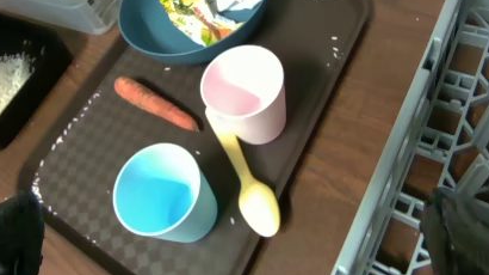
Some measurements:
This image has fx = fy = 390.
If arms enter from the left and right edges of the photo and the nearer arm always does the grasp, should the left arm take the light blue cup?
Yes.
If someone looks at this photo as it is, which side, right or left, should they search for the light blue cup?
Left.
